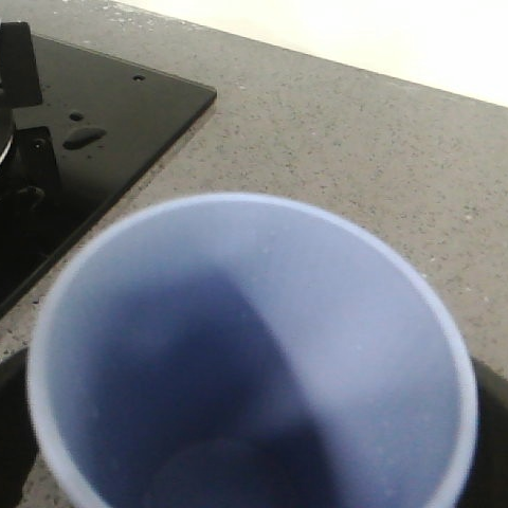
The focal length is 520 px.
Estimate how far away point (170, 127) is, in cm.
32.8
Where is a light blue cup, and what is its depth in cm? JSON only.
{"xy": [238, 351], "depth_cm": 15.1}
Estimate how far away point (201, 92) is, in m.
0.36
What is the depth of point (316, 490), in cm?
15.1
